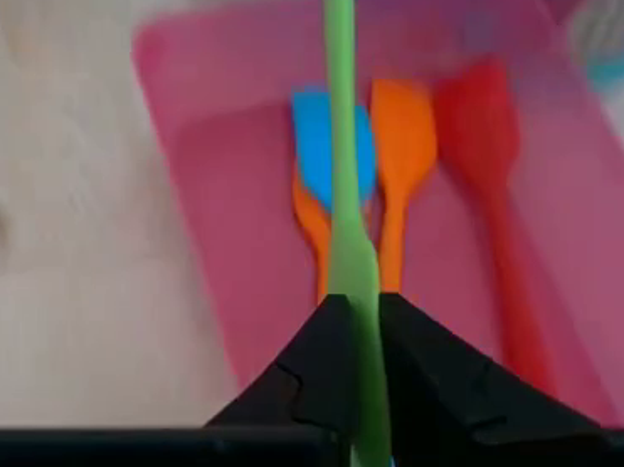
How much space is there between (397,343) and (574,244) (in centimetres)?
23.3

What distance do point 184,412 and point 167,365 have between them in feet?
0.069

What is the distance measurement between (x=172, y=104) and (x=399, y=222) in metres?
0.128

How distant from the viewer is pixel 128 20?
0.961ft

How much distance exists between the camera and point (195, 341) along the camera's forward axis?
241 millimetres

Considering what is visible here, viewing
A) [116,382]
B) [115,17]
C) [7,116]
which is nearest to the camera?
[116,382]

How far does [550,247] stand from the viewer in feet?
0.935

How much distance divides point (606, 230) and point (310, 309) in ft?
0.534

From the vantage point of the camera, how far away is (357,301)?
106mm

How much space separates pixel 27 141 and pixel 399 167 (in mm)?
181

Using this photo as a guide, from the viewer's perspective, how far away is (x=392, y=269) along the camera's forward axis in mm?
261

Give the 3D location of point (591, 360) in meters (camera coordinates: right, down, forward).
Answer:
(0.138, 0.063, 0.271)

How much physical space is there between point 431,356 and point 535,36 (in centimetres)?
24.6

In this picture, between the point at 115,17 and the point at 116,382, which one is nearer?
the point at 116,382

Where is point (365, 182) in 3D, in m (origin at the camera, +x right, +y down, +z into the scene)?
(0.026, -0.025, 0.266)

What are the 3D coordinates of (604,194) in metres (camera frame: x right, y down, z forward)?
(0.155, -0.021, 0.288)

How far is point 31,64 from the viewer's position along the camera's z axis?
0.272 meters

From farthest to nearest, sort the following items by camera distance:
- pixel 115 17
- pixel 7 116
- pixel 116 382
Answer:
1. pixel 115 17
2. pixel 7 116
3. pixel 116 382

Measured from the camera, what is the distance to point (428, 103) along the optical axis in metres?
0.290

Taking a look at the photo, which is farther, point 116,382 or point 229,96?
point 229,96

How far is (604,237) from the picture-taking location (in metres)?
0.285

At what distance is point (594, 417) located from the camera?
260mm
